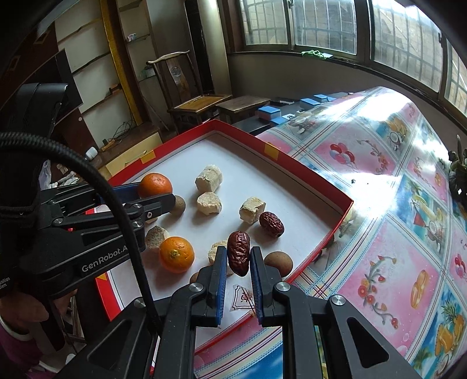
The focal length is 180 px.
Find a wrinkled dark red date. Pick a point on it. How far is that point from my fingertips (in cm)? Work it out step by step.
Where the fingertips would meet: at (236, 256), depth ≈ 12.9 cm
Wrinkled dark red date: at (239, 240), depth ≈ 12.6 cm
Forward = object depth - fingertip depth = 12.6 - 12.9 = -0.3 cm
Right of the fingertips ≈ 0.2 cm
Down from the fingertips ≈ -1.3 cm
Straight-line distance = sqrt(forward^2 + right^2 + down^2) = sqrt((-0.3)^2 + 0.2^2 + (-1.3)^2) = 1.3 cm
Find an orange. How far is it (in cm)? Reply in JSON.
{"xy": [175, 253], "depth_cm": 14.6}
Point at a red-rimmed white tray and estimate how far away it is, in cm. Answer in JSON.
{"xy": [312, 208], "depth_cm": 19.5}
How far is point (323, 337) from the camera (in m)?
0.058
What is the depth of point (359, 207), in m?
0.192
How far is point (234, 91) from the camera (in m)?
1.697
